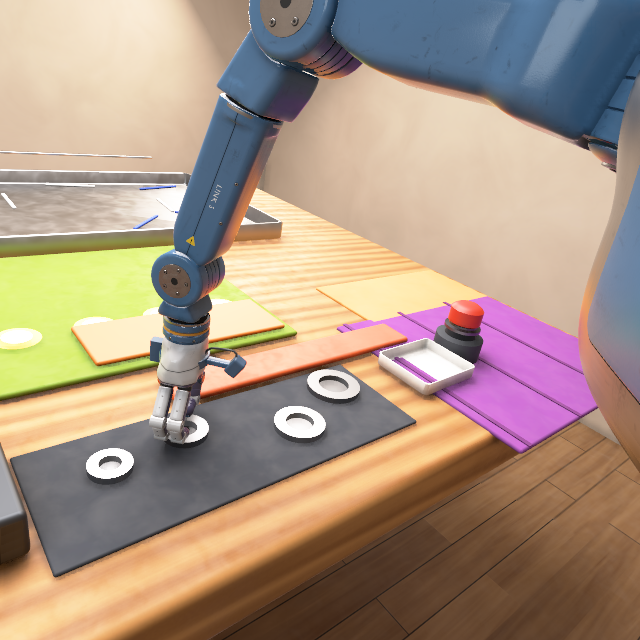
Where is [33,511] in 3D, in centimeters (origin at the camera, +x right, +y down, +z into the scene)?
(-32.3, 21.6, 58.6)

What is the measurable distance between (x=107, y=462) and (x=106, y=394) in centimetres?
16.4

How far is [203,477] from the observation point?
675 mm

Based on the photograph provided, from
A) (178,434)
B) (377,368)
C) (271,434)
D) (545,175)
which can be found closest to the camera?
(178,434)

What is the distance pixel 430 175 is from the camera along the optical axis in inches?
108.85

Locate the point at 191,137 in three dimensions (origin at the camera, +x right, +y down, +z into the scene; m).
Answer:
(-0.850, -1.208, 3.441)

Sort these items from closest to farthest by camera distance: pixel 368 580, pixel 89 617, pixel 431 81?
pixel 431 81 → pixel 89 617 → pixel 368 580

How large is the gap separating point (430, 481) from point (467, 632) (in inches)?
31.89

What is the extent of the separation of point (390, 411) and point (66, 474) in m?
0.495

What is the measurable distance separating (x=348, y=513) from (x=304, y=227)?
133.3 centimetres

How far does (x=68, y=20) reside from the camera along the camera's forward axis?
2751 millimetres

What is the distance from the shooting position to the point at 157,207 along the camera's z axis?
1773mm

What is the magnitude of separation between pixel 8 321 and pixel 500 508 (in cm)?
157.0

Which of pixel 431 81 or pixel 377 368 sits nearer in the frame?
pixel 431 81

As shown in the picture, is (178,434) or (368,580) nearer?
(178,434)

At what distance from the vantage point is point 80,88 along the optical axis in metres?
2.919

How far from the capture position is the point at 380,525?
738 mm

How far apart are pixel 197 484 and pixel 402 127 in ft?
8.553

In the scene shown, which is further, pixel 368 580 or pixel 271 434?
pixel 368 580

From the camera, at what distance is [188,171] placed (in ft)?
11.575

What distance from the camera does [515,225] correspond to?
2.439 metres

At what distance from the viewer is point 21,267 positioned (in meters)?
1.150

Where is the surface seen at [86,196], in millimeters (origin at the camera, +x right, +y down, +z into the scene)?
(-790, -418, 1758)
